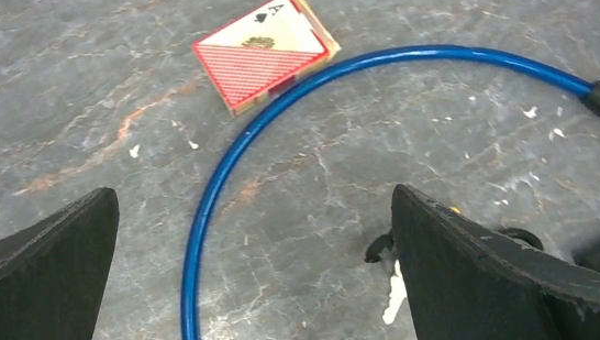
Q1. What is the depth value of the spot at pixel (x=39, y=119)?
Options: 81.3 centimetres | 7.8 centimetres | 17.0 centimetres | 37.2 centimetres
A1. 37.2 centimetres

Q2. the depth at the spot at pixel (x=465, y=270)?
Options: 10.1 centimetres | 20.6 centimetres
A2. 10.1 centimetres

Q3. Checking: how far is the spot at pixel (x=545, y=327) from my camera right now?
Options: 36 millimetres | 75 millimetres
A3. 75 millimetres

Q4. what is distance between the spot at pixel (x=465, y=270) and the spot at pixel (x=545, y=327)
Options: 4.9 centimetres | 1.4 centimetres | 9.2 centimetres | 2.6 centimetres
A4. 2.6 centimetres

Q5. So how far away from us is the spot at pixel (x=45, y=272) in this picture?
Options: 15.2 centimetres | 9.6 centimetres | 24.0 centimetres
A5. 9.6 centimetres

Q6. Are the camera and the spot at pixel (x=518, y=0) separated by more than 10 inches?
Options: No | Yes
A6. Yes

